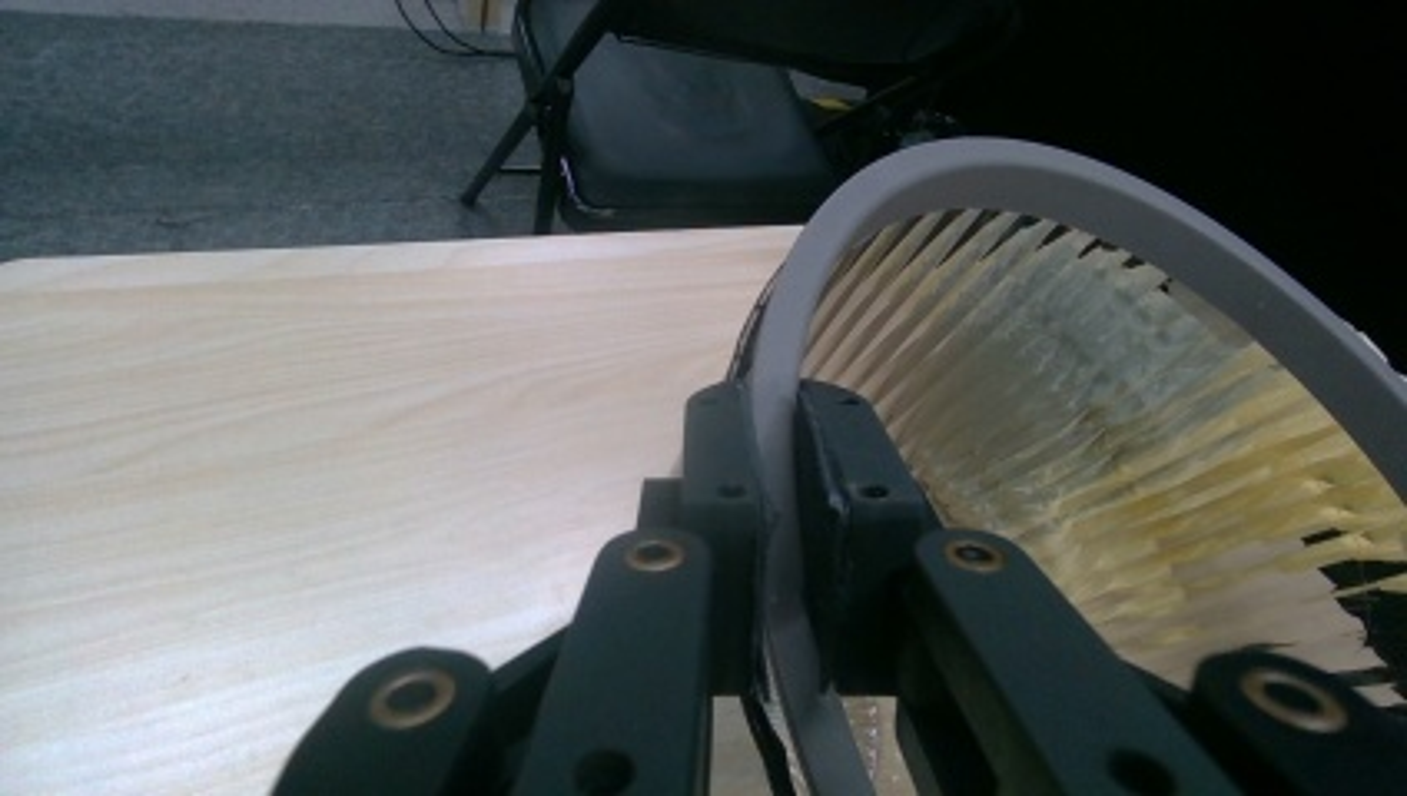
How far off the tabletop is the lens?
The camera is at 35.1 centimeters.
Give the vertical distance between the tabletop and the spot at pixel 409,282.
It's 0.0 centimeters up.
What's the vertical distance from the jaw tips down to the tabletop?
I'd estimate 25.9 centimeters.
